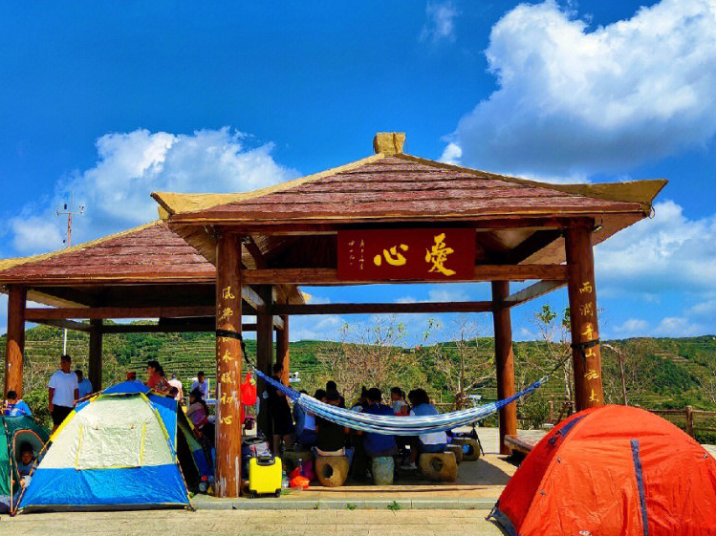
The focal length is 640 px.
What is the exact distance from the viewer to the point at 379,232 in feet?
27.0

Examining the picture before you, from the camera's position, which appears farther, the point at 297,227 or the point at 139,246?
the point at 139,246

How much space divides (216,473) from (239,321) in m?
1.89

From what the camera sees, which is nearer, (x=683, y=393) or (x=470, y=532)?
(x=470, y=532)

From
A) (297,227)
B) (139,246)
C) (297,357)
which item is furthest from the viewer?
(297,357)

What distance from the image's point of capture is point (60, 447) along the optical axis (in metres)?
7.36

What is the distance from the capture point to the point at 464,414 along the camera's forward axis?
302 inches

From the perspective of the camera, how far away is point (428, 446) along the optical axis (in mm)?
8909

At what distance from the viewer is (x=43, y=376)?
3040 centimetres

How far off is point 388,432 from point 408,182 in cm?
330

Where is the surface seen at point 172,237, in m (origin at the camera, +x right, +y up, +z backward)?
(-3.66, 0.60, -12.45)

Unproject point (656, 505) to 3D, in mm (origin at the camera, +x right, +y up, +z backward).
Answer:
(2535, -2037, -5709)

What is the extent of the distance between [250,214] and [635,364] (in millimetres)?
24613

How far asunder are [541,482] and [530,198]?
368 cm

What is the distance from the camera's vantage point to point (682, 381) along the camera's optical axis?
3685 cm

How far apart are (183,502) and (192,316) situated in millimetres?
6542

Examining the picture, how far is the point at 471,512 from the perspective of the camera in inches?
290

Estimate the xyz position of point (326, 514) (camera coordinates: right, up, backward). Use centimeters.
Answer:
(-36, -279, -724)

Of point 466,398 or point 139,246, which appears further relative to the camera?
point 466,398

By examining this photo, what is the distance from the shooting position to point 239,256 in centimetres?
819

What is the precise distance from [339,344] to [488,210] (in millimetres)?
22818

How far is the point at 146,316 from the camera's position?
488 inches

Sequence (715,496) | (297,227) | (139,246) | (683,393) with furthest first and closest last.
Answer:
(683,393)
(139,246)
(297,227)
(715,496)
